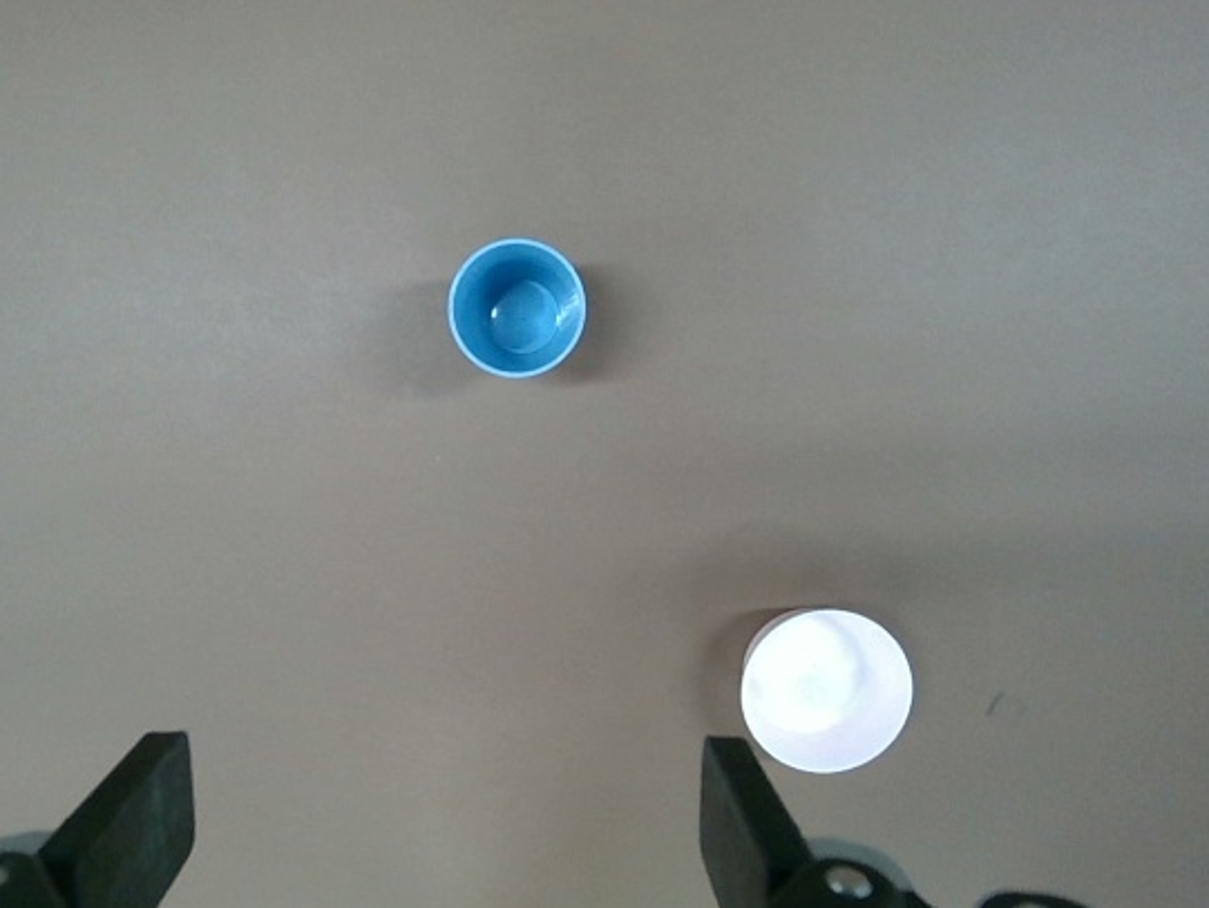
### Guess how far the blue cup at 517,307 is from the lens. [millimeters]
602

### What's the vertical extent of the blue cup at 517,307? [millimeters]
88

